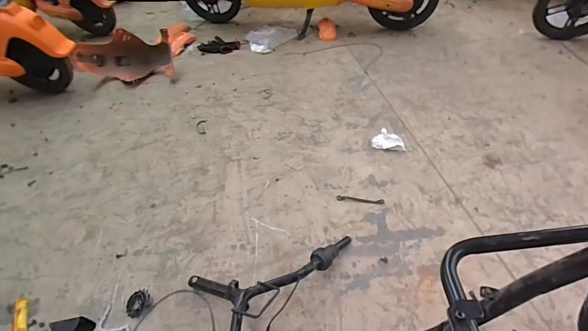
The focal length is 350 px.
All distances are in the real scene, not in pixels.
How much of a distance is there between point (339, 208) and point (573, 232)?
649 mm

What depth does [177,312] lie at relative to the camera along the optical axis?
79.3cm

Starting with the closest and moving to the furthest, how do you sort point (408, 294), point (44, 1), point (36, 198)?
point (408, 294)
point (36, 198)
point (44, 1)

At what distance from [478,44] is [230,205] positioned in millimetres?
1501

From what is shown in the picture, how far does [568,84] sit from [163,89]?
1744mm

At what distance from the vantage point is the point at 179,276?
0.86m

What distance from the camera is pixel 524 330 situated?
72.5cm

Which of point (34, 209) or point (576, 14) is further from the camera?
point (576, 14)

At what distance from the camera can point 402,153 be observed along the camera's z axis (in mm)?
1160

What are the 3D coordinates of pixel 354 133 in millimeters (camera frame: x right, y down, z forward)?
(221, -118, 1268)

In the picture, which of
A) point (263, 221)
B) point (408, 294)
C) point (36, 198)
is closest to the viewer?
point (408, 294)

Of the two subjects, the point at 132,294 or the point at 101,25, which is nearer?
the point at 132,294

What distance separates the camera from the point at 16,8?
136.2 centimetres

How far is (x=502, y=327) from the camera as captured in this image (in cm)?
72.8

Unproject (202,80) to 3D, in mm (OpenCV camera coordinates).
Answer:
(-433, -402, 1646)

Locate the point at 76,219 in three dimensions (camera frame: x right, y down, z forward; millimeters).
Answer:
(-627, 156, 1006)

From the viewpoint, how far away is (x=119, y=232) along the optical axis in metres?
0.97

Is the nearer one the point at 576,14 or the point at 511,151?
the point at 511,151

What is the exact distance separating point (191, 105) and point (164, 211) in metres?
0.60

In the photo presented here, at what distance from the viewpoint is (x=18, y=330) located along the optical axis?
0.74 meters

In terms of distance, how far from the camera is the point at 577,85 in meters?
1.42

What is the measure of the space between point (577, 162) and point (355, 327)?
2.943 feet

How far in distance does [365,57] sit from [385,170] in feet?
2.71
